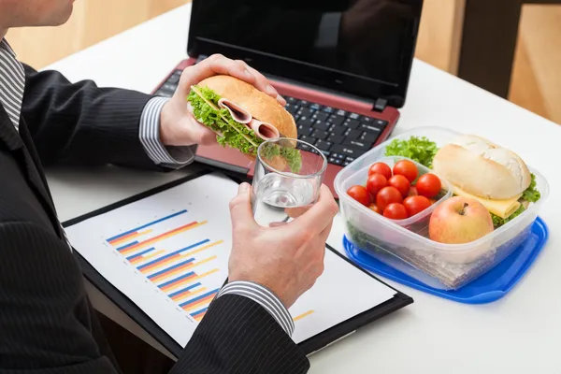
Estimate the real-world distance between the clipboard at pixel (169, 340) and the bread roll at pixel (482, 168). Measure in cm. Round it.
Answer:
40 centimetres
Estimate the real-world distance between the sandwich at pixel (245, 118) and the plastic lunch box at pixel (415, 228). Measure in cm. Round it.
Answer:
22 centimetres
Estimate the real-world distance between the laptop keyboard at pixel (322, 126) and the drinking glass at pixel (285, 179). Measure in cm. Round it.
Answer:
32 centimetres
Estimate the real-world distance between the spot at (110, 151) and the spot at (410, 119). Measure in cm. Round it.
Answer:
40 centimetres
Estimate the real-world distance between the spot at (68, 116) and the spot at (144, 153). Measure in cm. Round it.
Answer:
11 centimetres
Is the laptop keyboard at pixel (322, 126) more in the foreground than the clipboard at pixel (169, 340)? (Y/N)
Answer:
N
